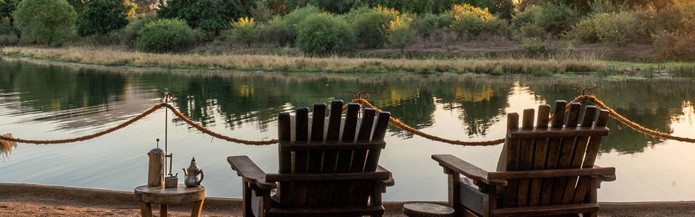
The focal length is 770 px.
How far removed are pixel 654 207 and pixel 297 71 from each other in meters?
32.4

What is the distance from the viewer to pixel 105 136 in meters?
14.8

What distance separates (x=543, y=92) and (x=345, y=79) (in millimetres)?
10464

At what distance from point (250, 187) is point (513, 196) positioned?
1.67 meters

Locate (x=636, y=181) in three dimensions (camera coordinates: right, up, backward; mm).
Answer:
(3765, -953, -10232)

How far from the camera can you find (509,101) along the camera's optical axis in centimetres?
2231

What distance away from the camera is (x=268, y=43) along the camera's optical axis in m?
55.4

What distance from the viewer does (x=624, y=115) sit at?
18247 millimetres

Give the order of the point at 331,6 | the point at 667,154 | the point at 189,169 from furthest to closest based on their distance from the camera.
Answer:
1. the point at 331,6
2. the point at 667,154
3. the point at 189,169

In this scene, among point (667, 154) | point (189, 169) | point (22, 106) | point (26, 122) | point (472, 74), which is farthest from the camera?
point (472, 74)

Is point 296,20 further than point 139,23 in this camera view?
No

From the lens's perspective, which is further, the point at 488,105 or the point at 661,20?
the point at 661,20

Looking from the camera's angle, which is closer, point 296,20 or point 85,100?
point 85,100

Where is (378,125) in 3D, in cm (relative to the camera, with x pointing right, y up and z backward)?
(18, -10, -450)

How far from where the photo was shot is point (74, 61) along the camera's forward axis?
52.5 metres

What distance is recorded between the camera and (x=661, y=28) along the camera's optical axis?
43.5 m

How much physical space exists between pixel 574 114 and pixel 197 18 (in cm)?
5903

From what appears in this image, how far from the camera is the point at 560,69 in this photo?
3425 cm

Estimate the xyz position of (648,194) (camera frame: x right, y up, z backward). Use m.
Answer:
(3.62, -1.03, -9.44)

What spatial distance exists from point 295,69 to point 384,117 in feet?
115

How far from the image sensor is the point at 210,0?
6273cm

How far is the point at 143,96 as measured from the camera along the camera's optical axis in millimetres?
25039

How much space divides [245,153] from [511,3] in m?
59.9
